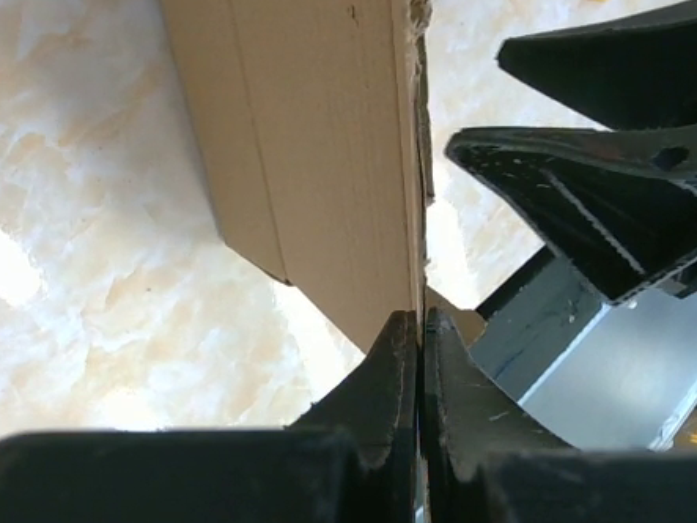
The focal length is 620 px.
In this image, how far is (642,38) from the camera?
195 millimetres

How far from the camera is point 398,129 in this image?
0.14 m

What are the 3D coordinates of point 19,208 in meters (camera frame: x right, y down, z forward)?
(-0.120, -0.020, 0.238)

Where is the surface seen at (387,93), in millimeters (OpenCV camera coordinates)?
(9, -38, 140)

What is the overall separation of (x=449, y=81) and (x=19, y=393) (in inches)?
10.39

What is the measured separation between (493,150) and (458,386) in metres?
0.12

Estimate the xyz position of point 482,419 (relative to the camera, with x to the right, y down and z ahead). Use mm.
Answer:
(18, 21, 81)

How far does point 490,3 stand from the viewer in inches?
13.84

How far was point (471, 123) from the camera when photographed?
14.96 inches

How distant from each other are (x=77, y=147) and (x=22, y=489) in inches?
9.07

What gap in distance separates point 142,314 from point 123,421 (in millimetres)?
54

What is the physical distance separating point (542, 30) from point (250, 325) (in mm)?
264

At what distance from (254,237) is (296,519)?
0.763ft

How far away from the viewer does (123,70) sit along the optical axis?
242 mm

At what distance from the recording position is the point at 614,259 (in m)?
0.20

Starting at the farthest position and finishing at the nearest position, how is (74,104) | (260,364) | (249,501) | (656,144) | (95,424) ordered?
(260,364) → (95,424) → (74,104) → (656,144) → (249,501)

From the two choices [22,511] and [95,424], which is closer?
[22,511]

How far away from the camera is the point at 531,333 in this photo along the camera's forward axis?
0.52 meters

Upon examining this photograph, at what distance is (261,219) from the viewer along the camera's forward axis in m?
0.24

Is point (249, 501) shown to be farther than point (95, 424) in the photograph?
No

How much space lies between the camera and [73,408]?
28.2cm

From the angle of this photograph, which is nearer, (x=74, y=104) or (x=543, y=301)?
(x=74, y=104)

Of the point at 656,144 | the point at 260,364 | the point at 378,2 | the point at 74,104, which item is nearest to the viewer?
the point at 378,2
